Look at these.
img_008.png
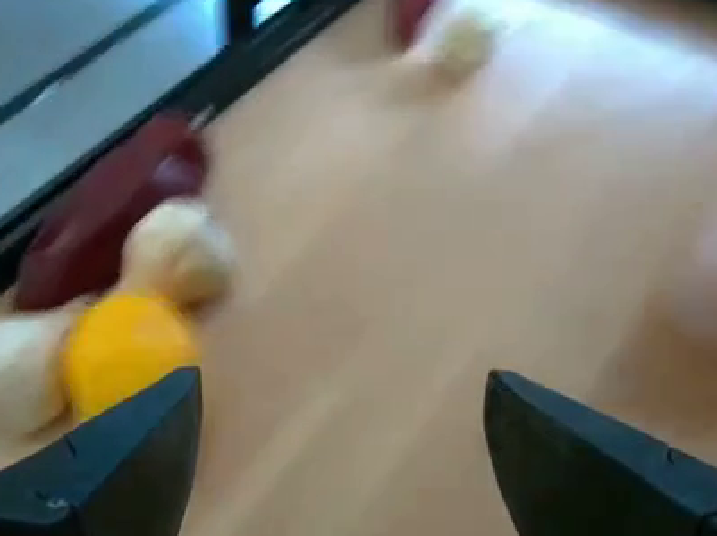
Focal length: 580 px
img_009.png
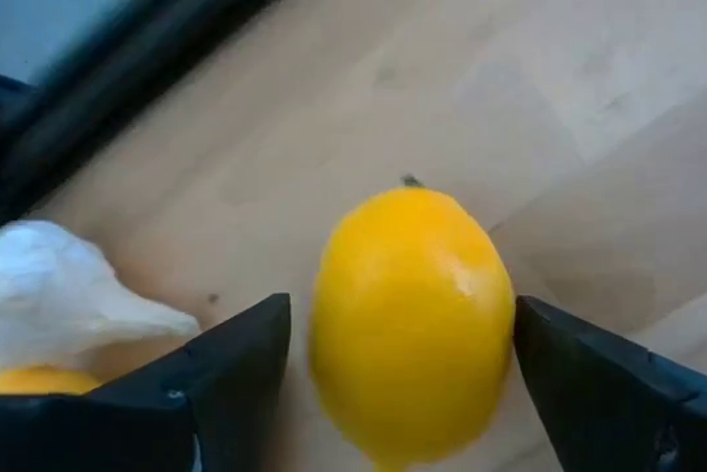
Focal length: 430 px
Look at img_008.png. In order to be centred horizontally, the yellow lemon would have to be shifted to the right.
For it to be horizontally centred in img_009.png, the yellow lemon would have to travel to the right.
